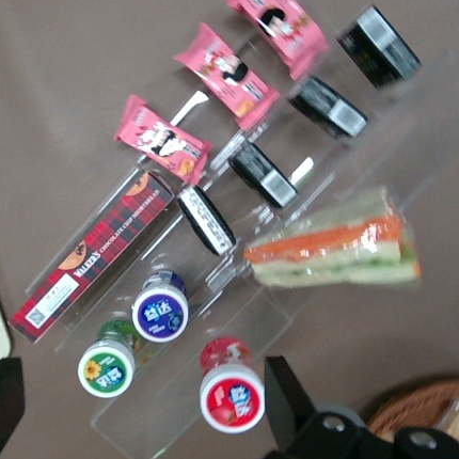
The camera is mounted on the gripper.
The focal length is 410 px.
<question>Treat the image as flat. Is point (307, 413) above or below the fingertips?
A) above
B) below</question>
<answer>B)</answer>
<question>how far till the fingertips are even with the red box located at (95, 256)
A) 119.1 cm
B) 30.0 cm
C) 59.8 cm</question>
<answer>B)</answer>
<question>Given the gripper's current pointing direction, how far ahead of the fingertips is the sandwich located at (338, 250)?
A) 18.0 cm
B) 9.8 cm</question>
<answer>A)</answer>
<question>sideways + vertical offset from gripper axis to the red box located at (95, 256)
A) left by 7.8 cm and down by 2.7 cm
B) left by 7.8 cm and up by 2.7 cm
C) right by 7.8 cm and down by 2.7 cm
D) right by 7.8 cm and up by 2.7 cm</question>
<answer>A)</answer>
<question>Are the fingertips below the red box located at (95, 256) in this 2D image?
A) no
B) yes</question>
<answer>B)</answer>
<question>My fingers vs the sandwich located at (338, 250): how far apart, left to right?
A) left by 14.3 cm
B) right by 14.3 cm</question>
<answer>B)</answer>
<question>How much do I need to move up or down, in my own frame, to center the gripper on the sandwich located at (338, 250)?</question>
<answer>Up by 0.5 cm.</answer>
